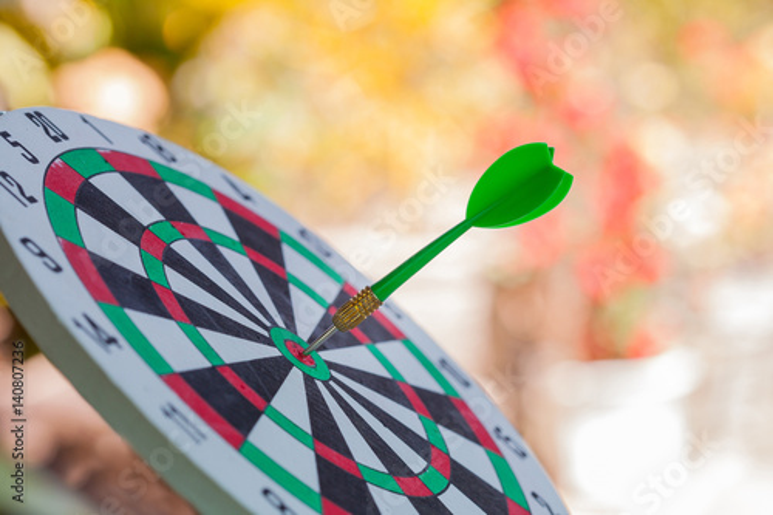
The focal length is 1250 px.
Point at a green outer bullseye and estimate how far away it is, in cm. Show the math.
Pixel: (283, 348)
Edge pixels: (271, 330), (330, 378)
Size in pixels = √((330 − 271)² + (378 − 330)²) = 76 px
Real size ≈ 3.0 cm
Depth = focal length × real size ÷ size in pixels = 1250 × 3.0 ÷ 76 = 49.3 cm
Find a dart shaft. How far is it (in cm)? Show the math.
Pixel: (418, 260)
Edge pixels: (376, 294), (470, 221)
Size in pixels = √((470 − 376)² + (294 − 221)²) = 119 px
Real size ≈ 4.5 cm
Depth = focal length × real size ÷ size in pixels = 1250 × 4.5 ÷ 119 = 47.3 cm
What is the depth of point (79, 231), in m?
0.44
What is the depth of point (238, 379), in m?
0.44
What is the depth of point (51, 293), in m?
0.40
